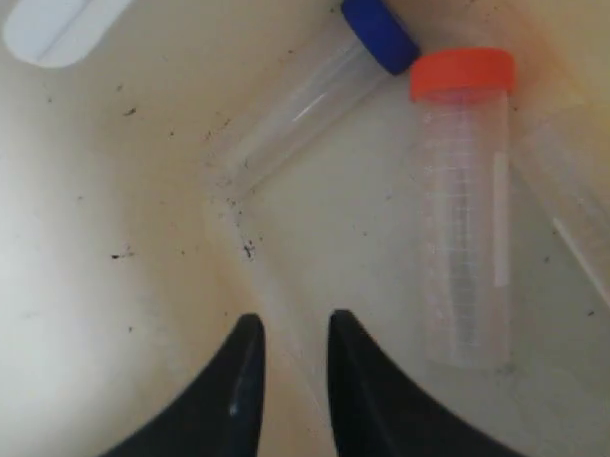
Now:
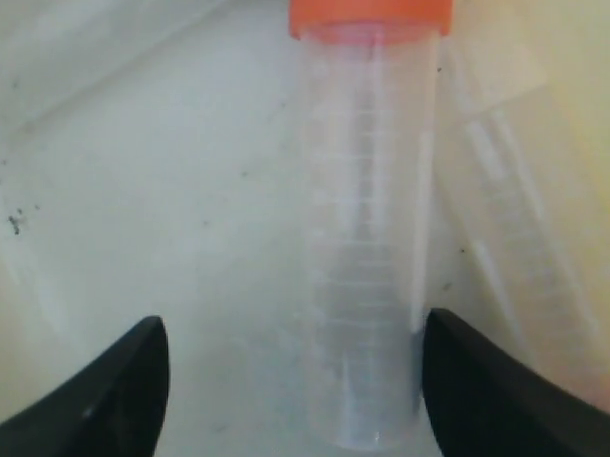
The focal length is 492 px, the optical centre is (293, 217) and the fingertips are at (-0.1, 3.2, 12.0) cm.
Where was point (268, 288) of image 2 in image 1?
[411, 272]
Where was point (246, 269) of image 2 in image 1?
[395, 261]
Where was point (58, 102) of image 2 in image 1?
[270, 171]
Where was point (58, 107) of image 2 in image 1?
[270, 174]
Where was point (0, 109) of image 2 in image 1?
[237, 181]
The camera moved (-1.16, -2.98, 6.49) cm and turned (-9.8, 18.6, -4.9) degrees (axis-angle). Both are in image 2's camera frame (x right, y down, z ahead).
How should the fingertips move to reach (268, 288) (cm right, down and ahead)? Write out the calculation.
Match in image 1: (411, 272)
Lens distortion: small
Without the rotation = (411, 272) rotated by (9.8, -18.6, 4.9) degrees = (247, 189)
Parallax in y = 189 - 288 = -99 px
Pixels from centre = 189 - 217 = -28 px
Depth = (focal length * move down - pixels from centre * move ahead) / parallax = (492 * (-2.98) - (-28) * 6.49) / (-99) = (-1466.16 - (-181.72)) / (-99) = -1284.44 / (-99) = 13.0 cm
Right of the camera = (x - centre x) * depth / focal length = (268 - 293) * 13.0 / 492 = -0.7 cm
Down from the camera = (y - centre y) * depth / focal length = (288 - 217) * 13.0 / 492 = 1.9 cm
Offset = (right, down, depth) - fingertips = (-0.7, 1.9, 13.0) - (-0.1, 3.2, 12.0) = (-0.6, -1.3, 1.0) cm
Between the fingers? maybe
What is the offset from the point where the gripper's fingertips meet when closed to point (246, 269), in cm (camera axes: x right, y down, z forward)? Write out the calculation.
Match in image 1: (395, 261)
Lens distortion: small
Without the rotation = (395, 261) rotated by (9.8, -18.6, 4.9) degrees = (233, 178)
Parallax in y = 178 - 269 = -91 px
Pixels from centre = 178 - 217 = -39 px
Depth = (focal length * move down - pixels from centre * move ahead) / parallax = (492 * (-2.98) - (-39) * 6.49) / (-91) = (-1466.16 - (-253.11)) / (-91) = -1213.05 / (-91) = 13.3 cm
Right of the camera = (x - centre x) * depth / focal length = (246 - 293) * 13.3 / 492 = -1.3 cm
Down from the camera = (y - centre y) * depth / focal length = (269 - 217) * 13.3 / 492 = 1.4 cm
Offset = (right, down, depth) - fingertips = (-1.3, 1.4, 13.3) - (-0.1, 3.2, 12.0) = (-1.2, -1.8, 1.3) cm
Between the fingers? no
